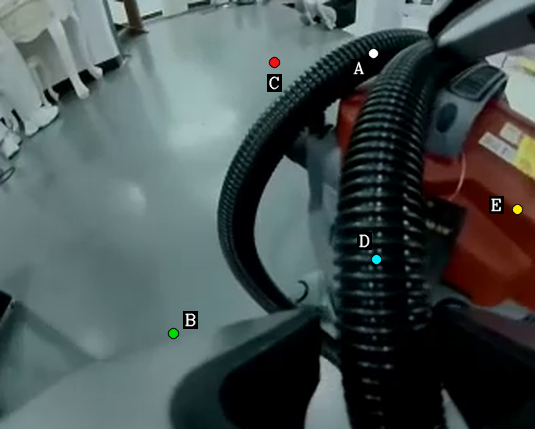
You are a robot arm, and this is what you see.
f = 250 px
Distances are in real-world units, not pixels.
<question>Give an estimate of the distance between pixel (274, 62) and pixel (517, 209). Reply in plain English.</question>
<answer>~163.2cm</answer>
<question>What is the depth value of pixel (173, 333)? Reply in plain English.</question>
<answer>58.7cm.</answer>
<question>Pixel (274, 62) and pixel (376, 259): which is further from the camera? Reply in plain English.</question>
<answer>Pixel (274, 62) is the more distant one.</answer>
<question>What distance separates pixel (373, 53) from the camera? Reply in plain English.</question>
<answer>Maybe 13.4cm.</answer>
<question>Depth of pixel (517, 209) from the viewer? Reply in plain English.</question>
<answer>About 9.5cm.</answer>
